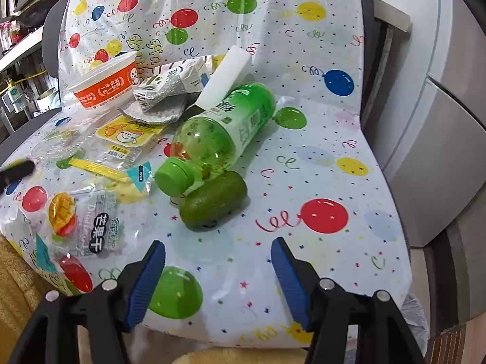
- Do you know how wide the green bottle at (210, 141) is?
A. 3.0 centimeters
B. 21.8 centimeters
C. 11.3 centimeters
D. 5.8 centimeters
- D
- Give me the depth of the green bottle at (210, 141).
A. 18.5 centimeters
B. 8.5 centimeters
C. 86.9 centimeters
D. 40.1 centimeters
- A
